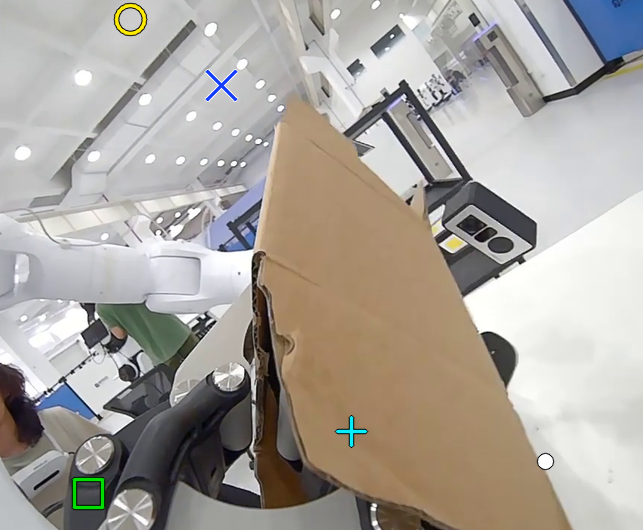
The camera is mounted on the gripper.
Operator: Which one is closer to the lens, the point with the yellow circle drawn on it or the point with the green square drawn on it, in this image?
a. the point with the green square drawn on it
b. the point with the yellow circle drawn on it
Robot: a. the point with the green square drawn on it
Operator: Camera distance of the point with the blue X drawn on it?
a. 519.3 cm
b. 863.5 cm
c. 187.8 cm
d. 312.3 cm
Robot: a. 519.3 cm
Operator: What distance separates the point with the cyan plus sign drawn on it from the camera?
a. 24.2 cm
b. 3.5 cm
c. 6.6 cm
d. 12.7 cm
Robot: c. 6.6 cm
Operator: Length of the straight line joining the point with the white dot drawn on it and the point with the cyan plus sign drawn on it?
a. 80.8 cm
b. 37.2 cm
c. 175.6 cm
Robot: b. 37.2 cm
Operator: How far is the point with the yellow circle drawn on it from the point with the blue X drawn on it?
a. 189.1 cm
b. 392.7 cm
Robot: a. 189.1 cm
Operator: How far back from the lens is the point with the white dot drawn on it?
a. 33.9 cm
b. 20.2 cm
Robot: a. 33.9 cm
